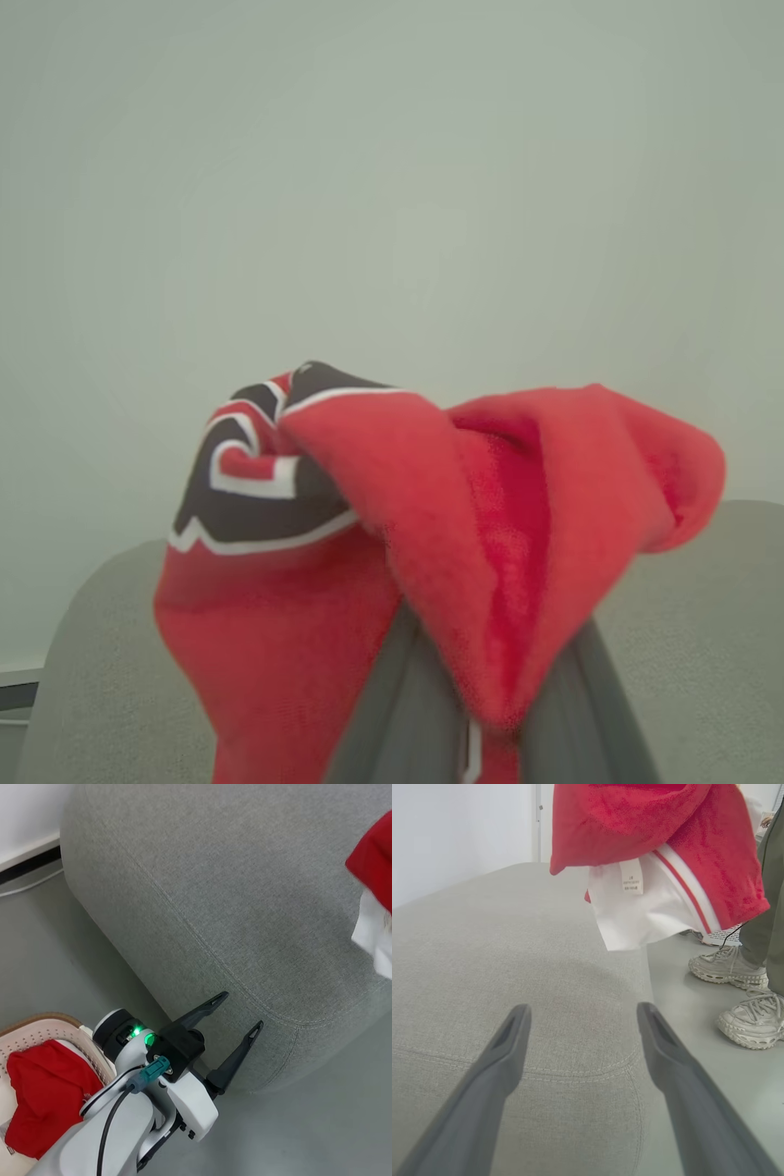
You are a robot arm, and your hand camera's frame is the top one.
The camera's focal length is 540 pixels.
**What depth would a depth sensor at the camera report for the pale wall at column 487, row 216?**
69.3 centimeters

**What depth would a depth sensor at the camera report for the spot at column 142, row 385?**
66.7 centimeters

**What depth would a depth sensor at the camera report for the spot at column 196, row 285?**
64.5 centimeters

